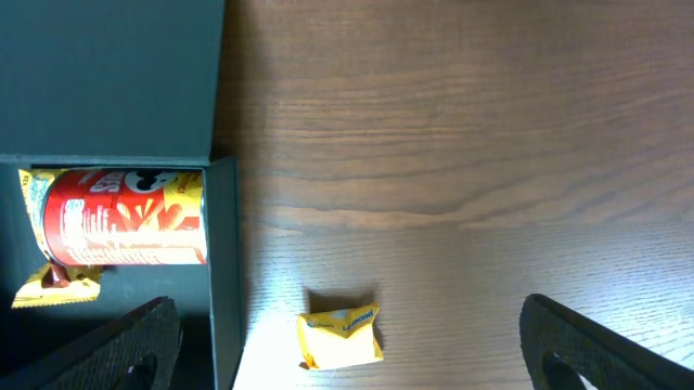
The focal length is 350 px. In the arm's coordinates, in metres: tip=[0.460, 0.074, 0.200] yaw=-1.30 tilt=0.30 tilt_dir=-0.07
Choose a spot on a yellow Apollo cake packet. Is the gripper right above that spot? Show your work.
Yellow Apollo cake packet: pixel (338, 342)
Going straight down, the gripper lands at: (320, 197)
Offset right in the picture ≈ 0.015 m
Offset up in the picture ≈ -0.119 m
Picture right, in the arm's axes = (cos(yaw), sin(yaw)) = (cos(-1.30), sin(-1.30)) = (0.267, -0.964)
Picture up, in the arm's axes = (-sin(yaw), cos(yaw)) = (0.964, 0.267)
Move = offset right * picture right + offset up * picture up = 0.015 * (0.267, -0.964) + (-0.119) * (0.964, 0.267) = (-0.111, -0.046) m
Goal = tip + move = (0.460, 0.074) + (-0.111, -0.046) = (0.349, 0.028) m
Length of the move = sqrt((-0.111)^2 + (-0.046)^2) = 0.120 m
Lined up (within 0.02 m)? 0.120 >= 0.02, so no
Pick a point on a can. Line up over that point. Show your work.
Can: pixel (121, 216)
Going straight down, the gripper lands at: (320, 197)
Offset right in the picture ≈ -0.127 m
Offset up in the picture ≈ 0.002 m
Picture right, in the arm's axes = (cos(yaw), sin(yaw)) = (cos(-1.30), sin(-1.30)) = (0.267, -0.964)
Picture up, in the arm's axes = (-sin(yaw), cos(yaw)) = (0.964, 0.267)
Move = offset right * picture right + offset up * picture up = -0.127 * (0.267, -0.964) + 0.002 * (0.964, 0.267) = (-0.032, 0.123) m
Goal = tip + move = (0.460, 0.074) + (-0.032, 0.123) = (0.428, 0.197) m
Length of the move = sqrt((-0.032)^2 + 0.123^2) = 0.127 m
Lined up before moving (within 0.02 m)? 0.127 >= 0.02, so no
